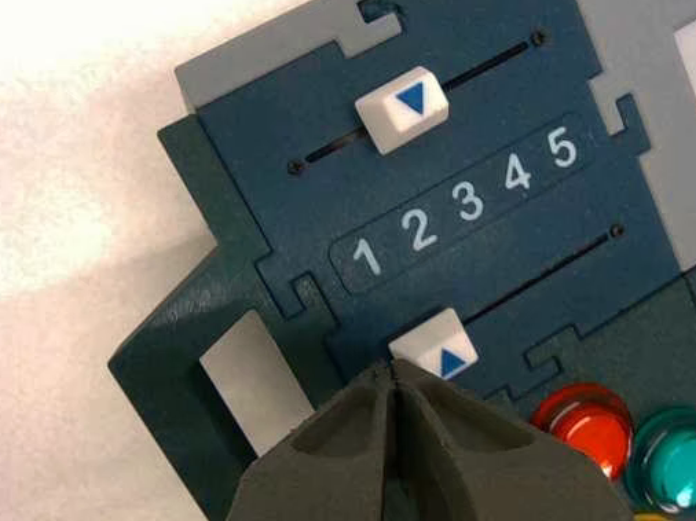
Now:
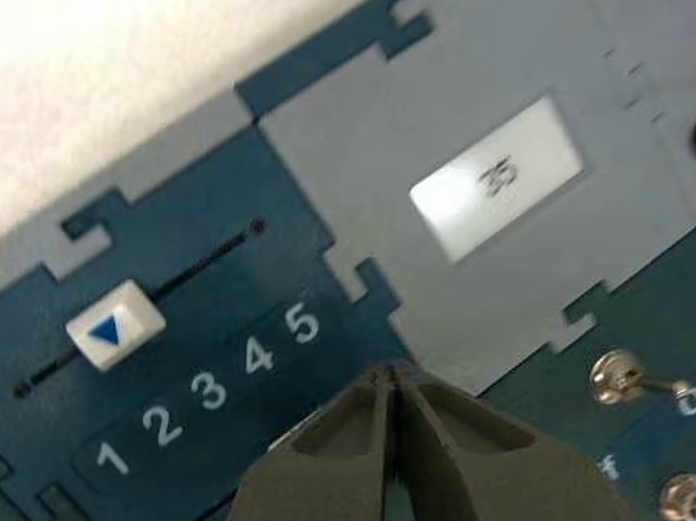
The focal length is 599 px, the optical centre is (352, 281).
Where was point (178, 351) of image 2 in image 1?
[446, 153]
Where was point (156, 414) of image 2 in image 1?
[415, 216]
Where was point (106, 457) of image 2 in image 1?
[362, 253]
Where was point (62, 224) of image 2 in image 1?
[359, 3]
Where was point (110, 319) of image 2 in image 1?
[418, 86]
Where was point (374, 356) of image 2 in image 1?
[617, 197]
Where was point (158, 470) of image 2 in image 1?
[408, 277]
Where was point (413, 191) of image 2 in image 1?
[677, 34]
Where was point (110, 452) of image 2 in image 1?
[366, 250]
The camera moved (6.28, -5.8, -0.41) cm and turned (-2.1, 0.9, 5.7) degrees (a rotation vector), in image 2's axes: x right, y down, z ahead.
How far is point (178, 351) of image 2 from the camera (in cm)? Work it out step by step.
Same point in image 1: (446, 153)
Lens distortion: small
With the camera's turn undone = (446, 153) rotated by (2.1, -0.9, -5.7) degrees = (423, 122)
Shift in x = 423 − 178 = 245 px
Pixels from centre = 423 − 352 = 71 px
Depth = (focal length × move right − pixels from centre × move ahead) ÷ shift = (599 × 6.28 − 71 × (-0.41)) ÷ 245 = (3761.72 − (-29.11)) ÷ 245 = 3790.83 ÷ 245 = 15.5 cm
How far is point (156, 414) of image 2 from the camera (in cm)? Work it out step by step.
Same point in image 1: (415, 216)
Lens distortion: small
With the camera's turn undone = (415, 216) rotated by (2.1, -0.9, -5.7) degrees = (398, 188)
Shift in x = 398 − 156 = 242 px
Pixels from centre = 398 − 352 = 46 px
Depth = (focal length × move right − pixels from centre × move ahead) ÷ shift = (599 × 6.28 − 46 × (-0.41)) ÷ 242 = (3761.72 − (-18.86)) ÷ 242 = 3780.58 ÷ 242 = 15.6 cm
